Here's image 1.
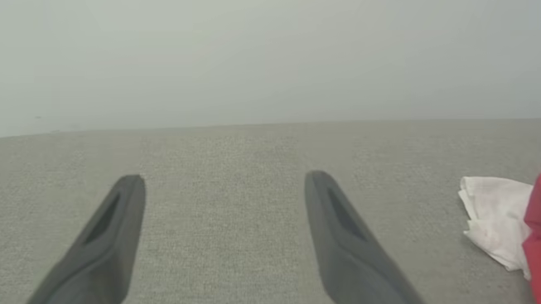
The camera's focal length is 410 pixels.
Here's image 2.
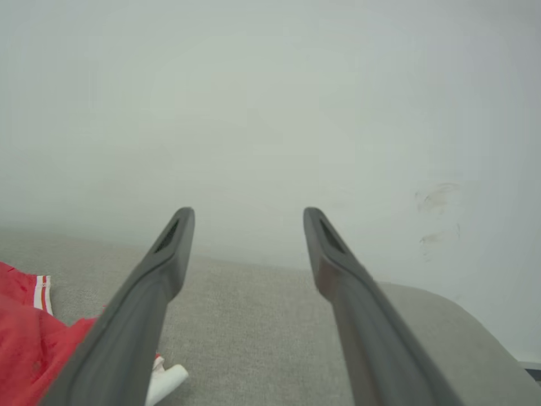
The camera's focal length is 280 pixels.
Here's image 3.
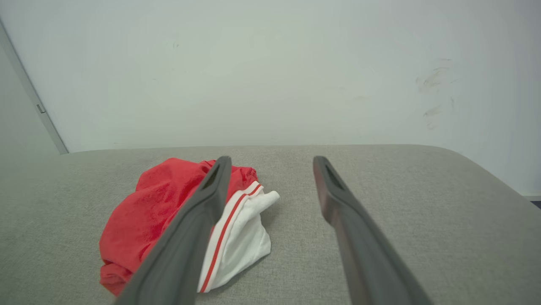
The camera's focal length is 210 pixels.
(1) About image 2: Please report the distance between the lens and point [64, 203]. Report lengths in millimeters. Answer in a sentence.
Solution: Looking through the camera, point [64, 203] is about 615mm away.
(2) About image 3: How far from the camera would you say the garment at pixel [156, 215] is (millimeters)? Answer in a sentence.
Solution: The z-distance from the camera to the garment at pixel [156, 215] is 224mm.
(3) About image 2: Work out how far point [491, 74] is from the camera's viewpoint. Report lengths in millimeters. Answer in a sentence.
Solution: Seen from the camera, point [491, 74] lies at a depth of 523mm.
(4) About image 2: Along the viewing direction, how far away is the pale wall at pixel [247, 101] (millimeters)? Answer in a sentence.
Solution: The camera sees the pale wall at pixel [247, 101] at a depth of 543mm.
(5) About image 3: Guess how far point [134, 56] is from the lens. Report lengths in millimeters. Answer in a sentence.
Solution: Point [134, 56] appears at a camera distance of 651mm.
